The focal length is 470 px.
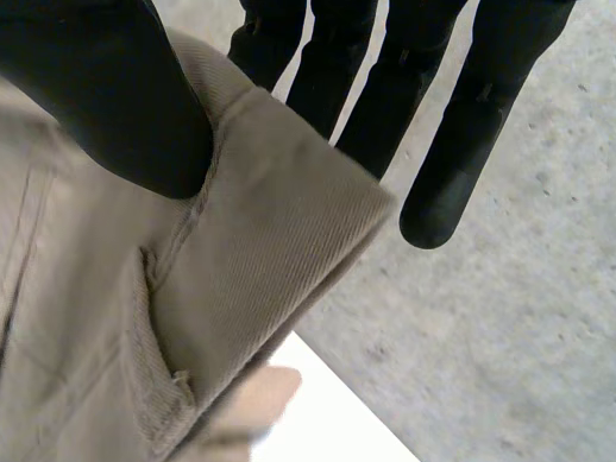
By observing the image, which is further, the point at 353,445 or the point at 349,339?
the point at 349,339

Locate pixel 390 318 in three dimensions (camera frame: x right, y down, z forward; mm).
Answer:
(121, 129, 697)

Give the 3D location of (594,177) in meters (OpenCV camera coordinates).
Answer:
(0.364, -0.068, 0.614)

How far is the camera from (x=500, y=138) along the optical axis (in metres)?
0.653

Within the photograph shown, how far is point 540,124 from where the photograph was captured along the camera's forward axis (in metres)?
0.636

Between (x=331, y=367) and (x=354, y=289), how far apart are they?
129mm

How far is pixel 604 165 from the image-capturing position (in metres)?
0.610

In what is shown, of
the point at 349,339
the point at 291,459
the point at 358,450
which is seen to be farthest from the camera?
the point at 349,339

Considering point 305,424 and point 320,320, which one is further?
point 320,320

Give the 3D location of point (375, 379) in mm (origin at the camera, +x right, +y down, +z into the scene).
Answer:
(100, 222, 705)

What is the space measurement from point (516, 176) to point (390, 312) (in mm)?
257

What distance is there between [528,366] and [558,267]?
0.137 metres

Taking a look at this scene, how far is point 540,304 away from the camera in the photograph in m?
0.633

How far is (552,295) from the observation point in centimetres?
62.8

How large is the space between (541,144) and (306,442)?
0.483 meters

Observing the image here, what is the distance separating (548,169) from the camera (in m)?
0.632

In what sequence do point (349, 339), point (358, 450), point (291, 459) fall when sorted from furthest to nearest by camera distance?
point (349, 339) > point (358, 450) > point (291, 459)

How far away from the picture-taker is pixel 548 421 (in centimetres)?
63.0

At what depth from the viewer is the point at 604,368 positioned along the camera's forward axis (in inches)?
23.98

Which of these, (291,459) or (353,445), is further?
(353,445)

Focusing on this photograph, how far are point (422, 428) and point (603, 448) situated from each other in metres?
0.221

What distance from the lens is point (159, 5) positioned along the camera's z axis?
83.1cm

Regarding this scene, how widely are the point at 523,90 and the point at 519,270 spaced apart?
0.242 meters
